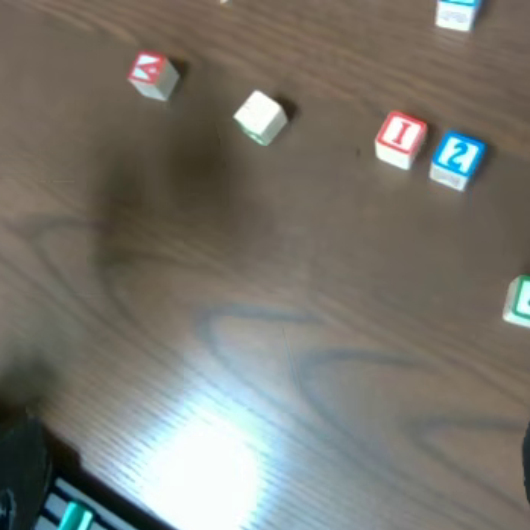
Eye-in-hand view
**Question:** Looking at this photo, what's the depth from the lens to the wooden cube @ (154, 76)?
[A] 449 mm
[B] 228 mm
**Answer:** [A]

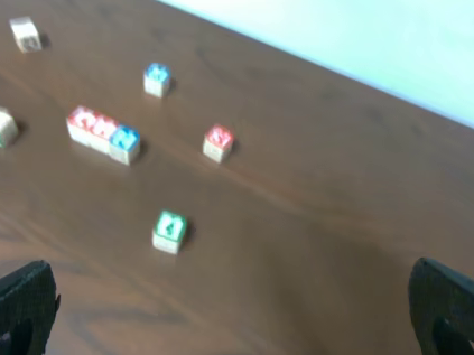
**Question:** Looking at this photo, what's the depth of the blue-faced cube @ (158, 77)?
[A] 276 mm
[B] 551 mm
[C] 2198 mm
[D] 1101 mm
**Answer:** [B]

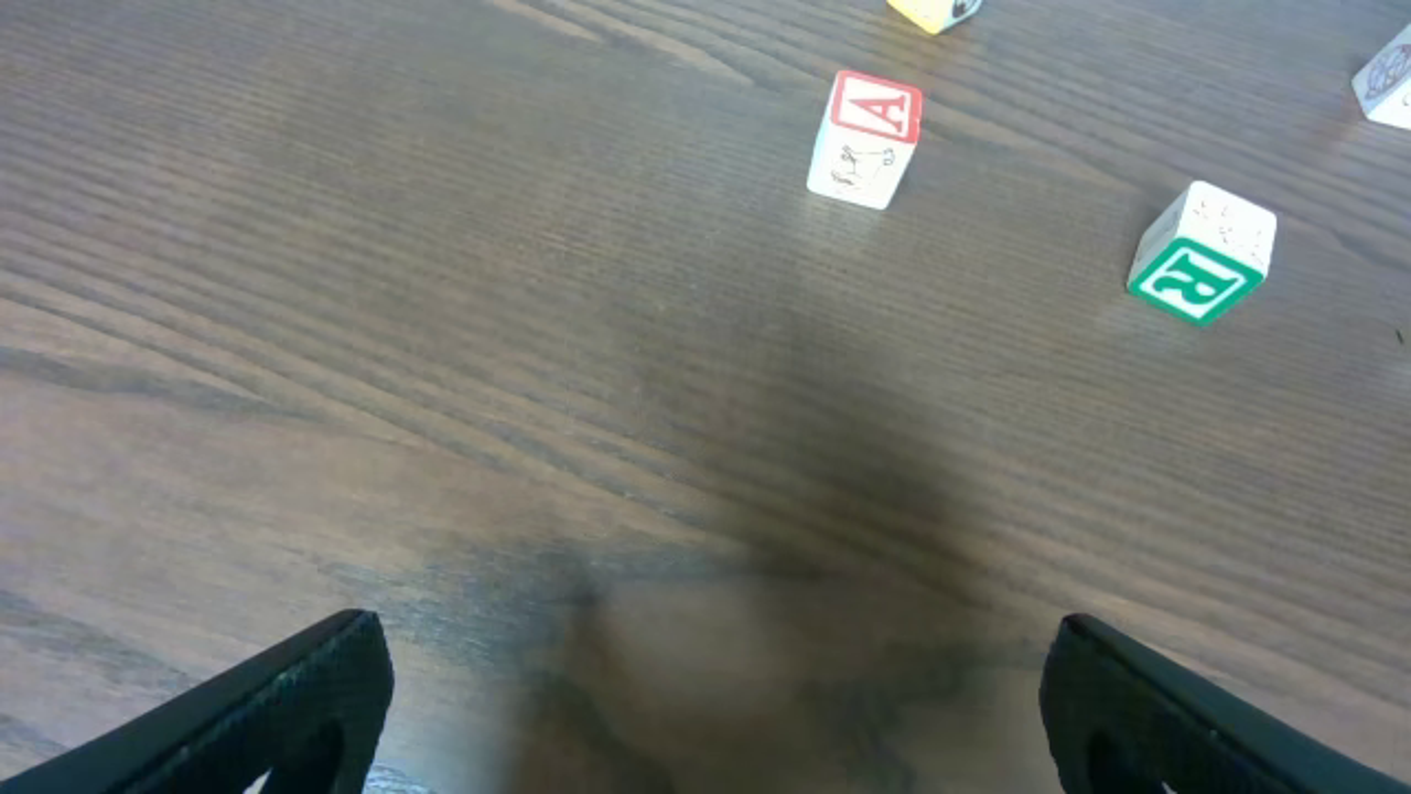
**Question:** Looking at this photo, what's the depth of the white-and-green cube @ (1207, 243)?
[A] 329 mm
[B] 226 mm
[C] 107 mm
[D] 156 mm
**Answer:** [B]

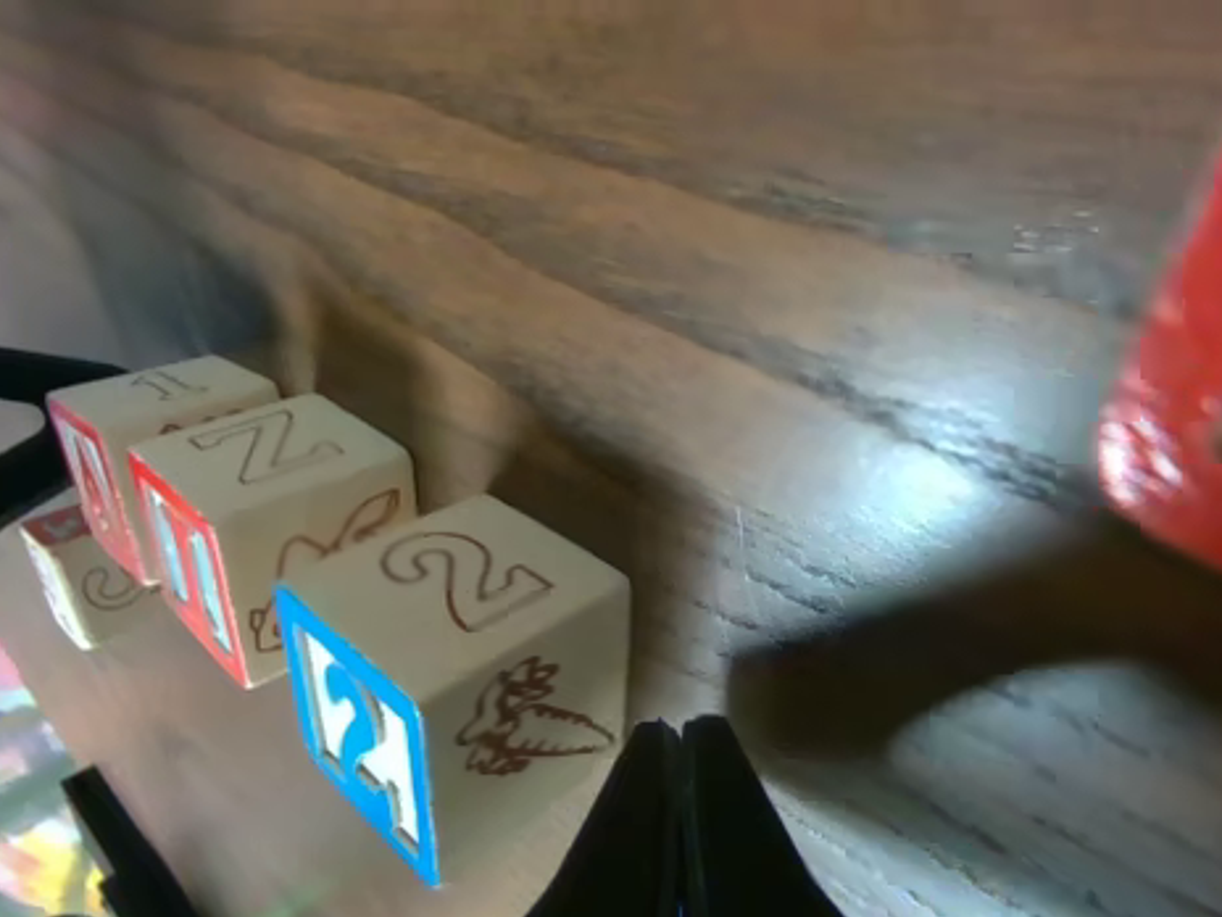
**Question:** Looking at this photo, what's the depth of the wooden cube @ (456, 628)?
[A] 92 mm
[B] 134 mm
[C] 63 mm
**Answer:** [A]

